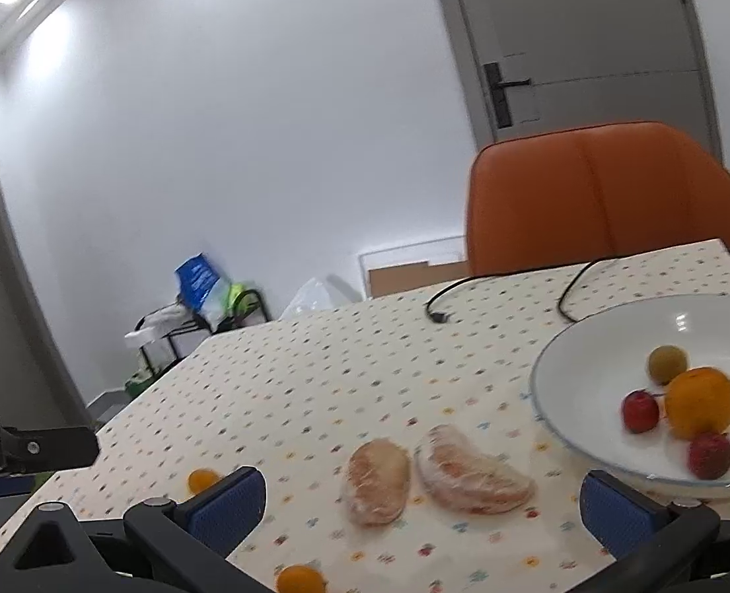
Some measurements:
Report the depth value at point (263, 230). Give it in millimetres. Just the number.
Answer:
2039
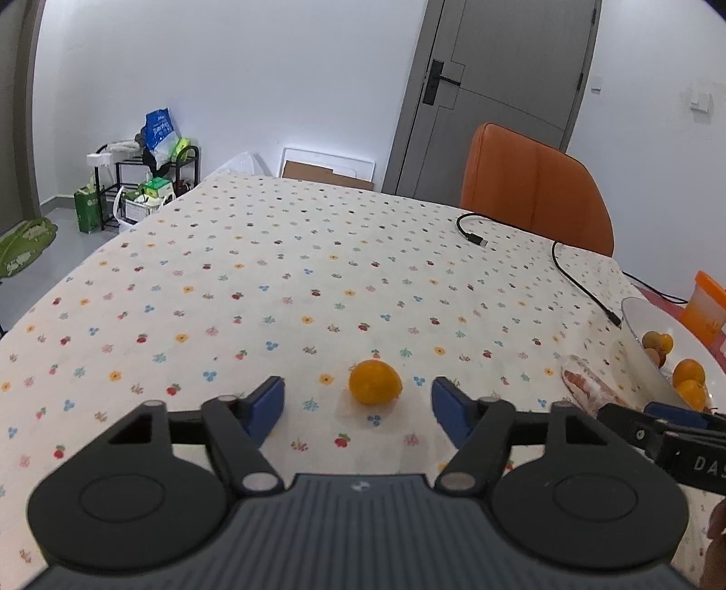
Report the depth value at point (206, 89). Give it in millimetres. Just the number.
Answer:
1365
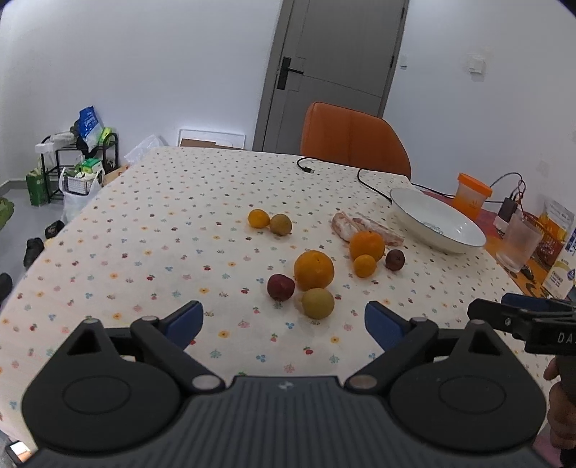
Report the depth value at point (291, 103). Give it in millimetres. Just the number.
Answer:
1677
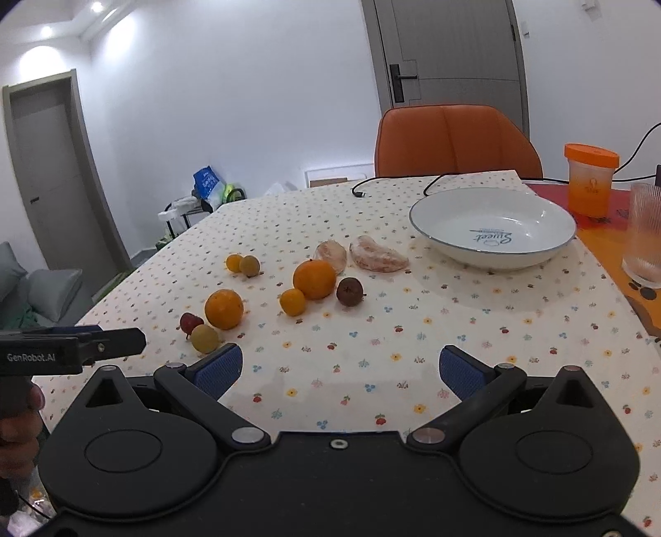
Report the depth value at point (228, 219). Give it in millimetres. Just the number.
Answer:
622
